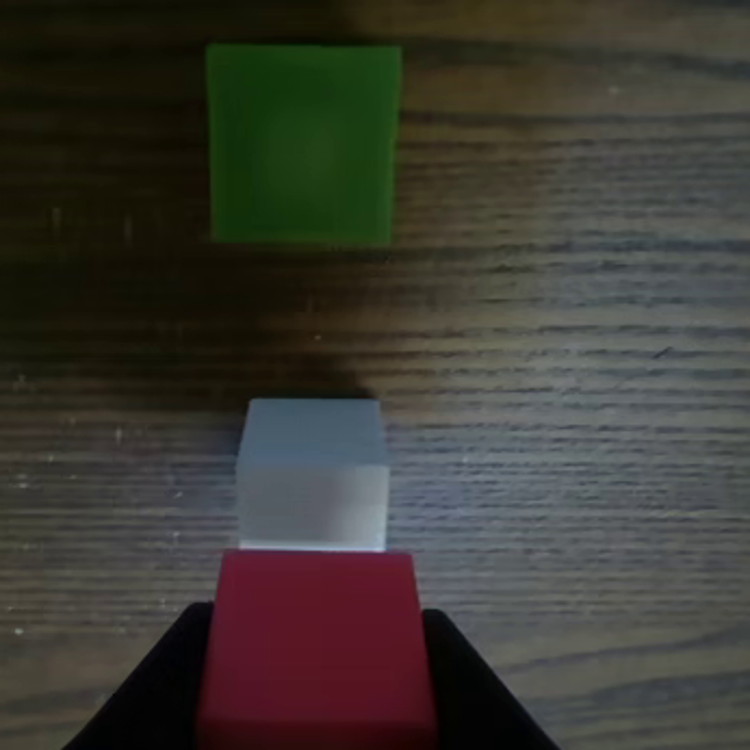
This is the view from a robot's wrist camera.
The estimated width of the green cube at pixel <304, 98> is 2.5 centimeters.
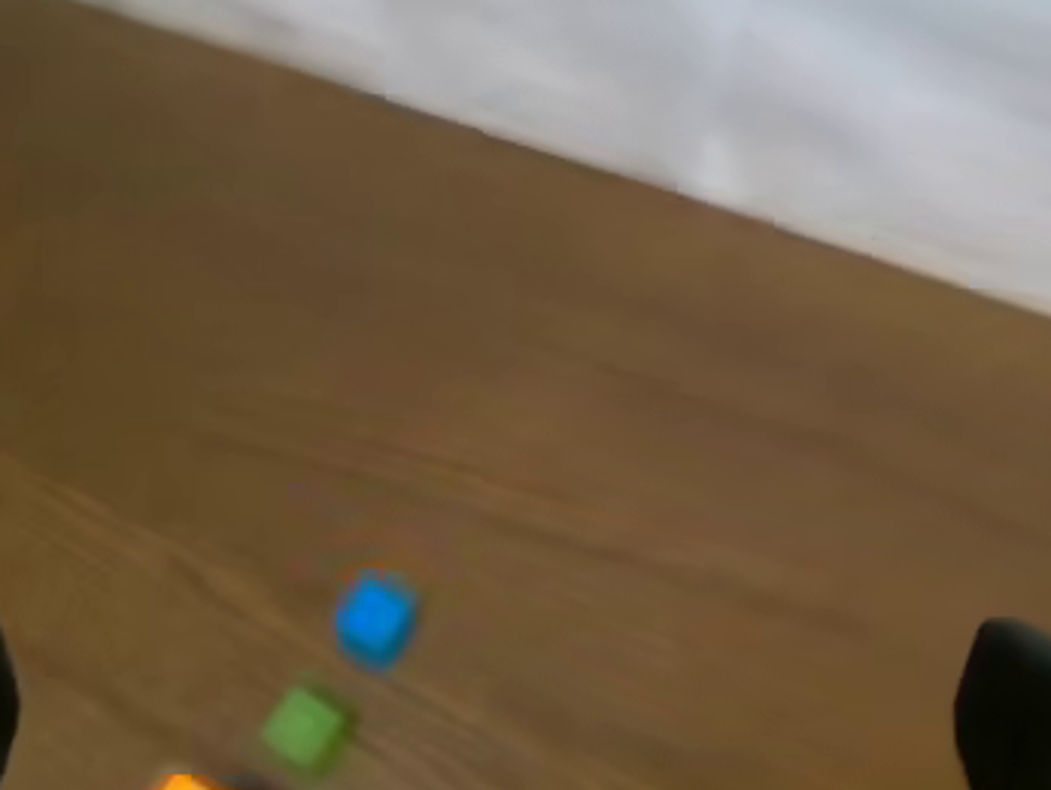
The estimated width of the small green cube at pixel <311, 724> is 3.2 centimeters.
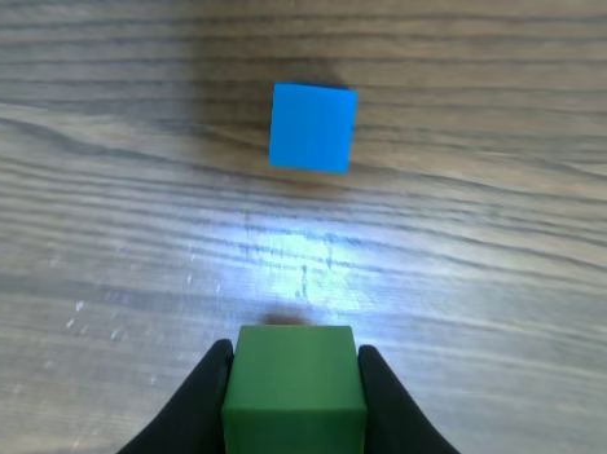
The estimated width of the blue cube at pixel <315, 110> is 2.5 centimeters.
